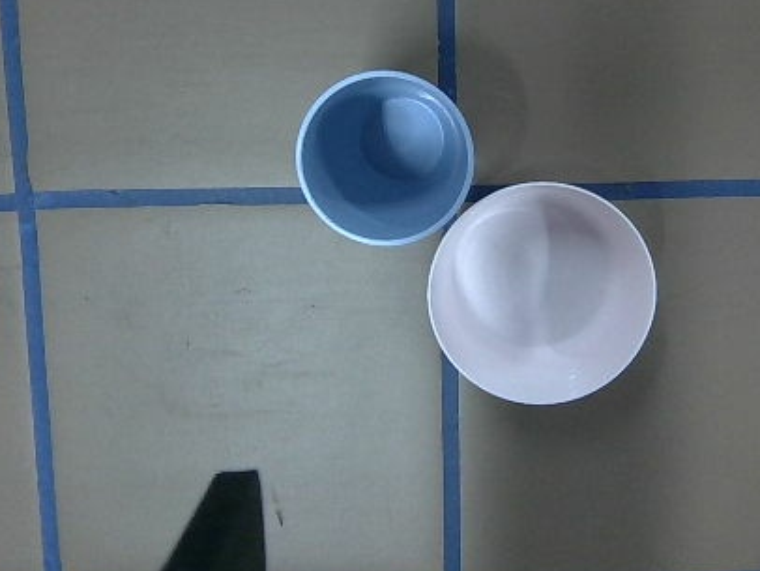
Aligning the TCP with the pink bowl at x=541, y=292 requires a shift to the right.
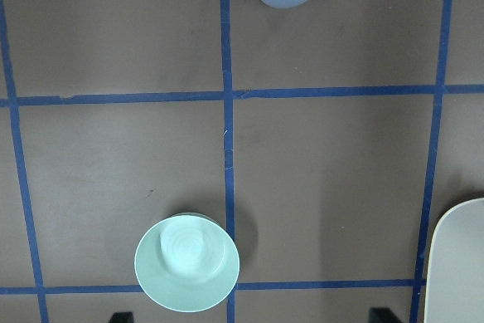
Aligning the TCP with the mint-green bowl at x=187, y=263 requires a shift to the left.
